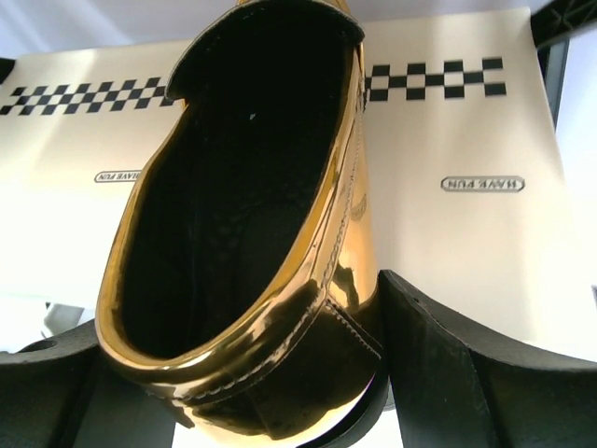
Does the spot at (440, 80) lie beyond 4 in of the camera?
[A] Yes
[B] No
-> A
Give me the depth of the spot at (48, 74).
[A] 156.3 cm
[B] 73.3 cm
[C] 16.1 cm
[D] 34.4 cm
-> D
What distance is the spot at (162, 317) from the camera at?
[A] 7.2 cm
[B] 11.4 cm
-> B
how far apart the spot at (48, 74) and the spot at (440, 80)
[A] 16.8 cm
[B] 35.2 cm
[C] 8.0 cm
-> B
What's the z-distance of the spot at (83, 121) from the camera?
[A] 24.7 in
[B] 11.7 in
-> B
